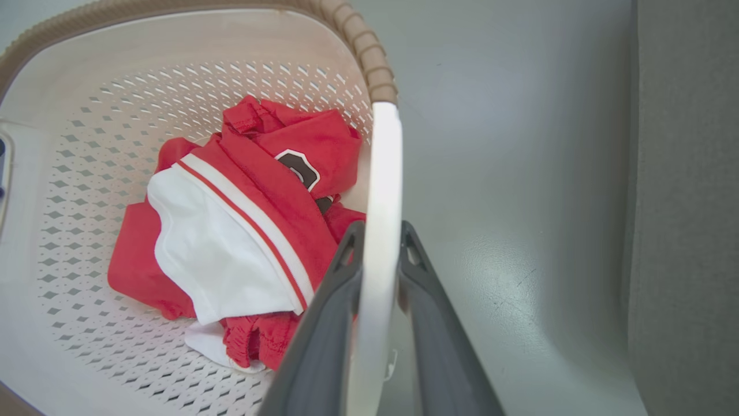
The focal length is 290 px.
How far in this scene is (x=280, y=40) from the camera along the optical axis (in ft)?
0.498

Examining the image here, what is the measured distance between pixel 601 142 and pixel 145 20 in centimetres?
46.4

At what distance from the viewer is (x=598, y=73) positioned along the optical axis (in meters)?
0.367

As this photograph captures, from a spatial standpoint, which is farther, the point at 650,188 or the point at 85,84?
the point at 650,188

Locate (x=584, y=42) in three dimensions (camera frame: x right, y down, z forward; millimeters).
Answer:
(297, -227, 379)

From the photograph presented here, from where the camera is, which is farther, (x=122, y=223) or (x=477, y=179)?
(x=477, y=179)

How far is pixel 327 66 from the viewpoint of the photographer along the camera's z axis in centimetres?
15.8

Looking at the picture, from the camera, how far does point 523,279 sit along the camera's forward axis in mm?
345

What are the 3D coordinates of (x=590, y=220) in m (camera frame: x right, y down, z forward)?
(0.268, 0.017, 0.337)

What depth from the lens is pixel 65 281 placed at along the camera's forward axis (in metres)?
0.206

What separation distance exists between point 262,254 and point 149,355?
11.6cm

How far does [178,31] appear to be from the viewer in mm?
158

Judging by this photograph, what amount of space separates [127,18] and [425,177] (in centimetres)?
33.4

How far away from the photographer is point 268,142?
0.657 feet

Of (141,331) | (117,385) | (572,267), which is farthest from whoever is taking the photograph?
(572,267)

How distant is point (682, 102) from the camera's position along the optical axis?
203mm

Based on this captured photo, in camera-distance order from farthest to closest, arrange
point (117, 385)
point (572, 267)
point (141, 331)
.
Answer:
point (572, 267) > point (141, 331) > point (117, 385)

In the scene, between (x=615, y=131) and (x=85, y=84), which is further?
(x=615, y=131)

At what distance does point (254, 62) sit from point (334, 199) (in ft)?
0.355

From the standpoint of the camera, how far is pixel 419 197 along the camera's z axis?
0.393m

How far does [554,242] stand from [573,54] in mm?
263

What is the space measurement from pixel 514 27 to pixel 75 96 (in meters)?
0.510

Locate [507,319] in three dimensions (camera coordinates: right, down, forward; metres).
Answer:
(0.168, 0.137, 0.341)
